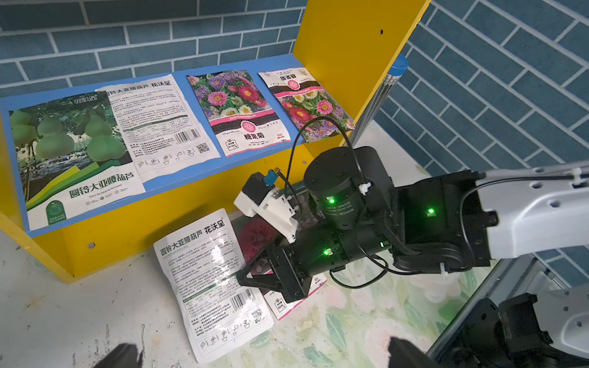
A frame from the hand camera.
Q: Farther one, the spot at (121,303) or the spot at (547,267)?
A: The spot at (547,267)
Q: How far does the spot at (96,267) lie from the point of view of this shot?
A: 34.5 centimetres
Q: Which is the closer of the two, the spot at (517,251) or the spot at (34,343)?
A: The spot at (517,251)
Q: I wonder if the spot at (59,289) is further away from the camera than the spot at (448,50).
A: Nope
